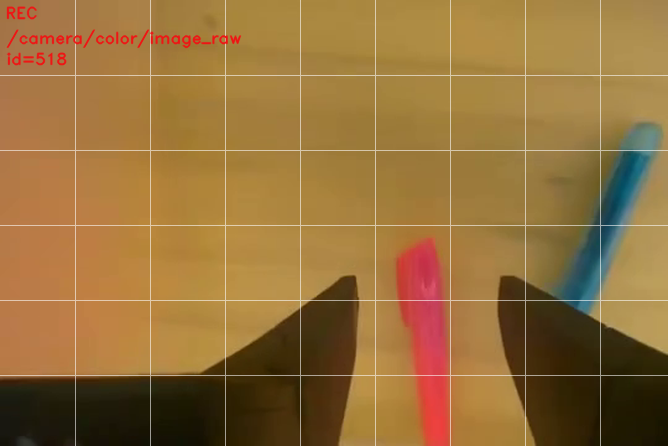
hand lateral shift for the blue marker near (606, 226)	5.8cm to the right
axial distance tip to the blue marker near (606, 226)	2.2cm
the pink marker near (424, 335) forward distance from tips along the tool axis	2.4cm
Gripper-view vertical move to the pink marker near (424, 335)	down
